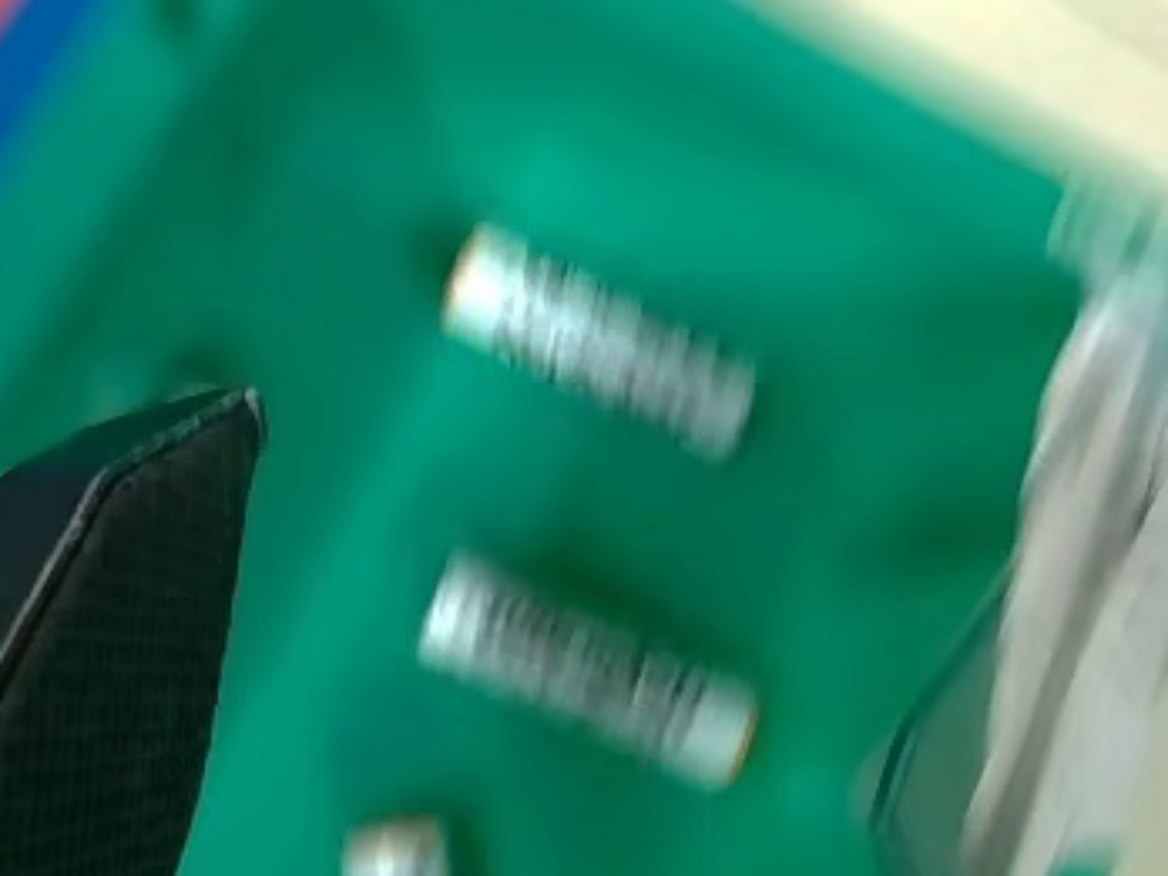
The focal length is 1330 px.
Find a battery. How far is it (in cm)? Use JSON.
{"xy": [491, 632], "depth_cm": 19.4}
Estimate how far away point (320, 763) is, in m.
0.18
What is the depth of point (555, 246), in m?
0.20
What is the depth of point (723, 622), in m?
0.20
